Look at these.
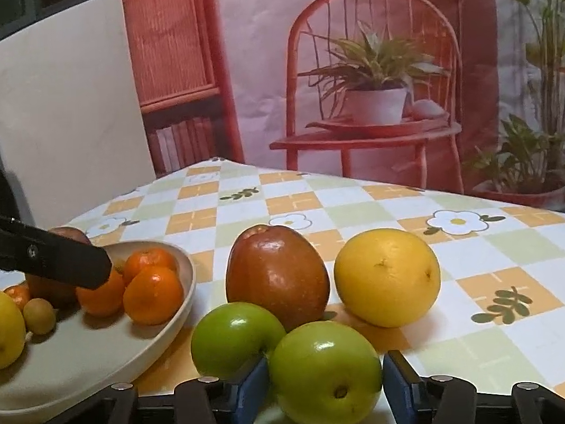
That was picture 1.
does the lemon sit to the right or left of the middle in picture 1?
right
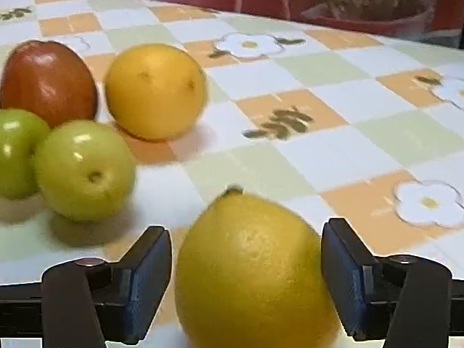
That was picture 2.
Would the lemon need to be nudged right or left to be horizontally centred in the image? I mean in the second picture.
right
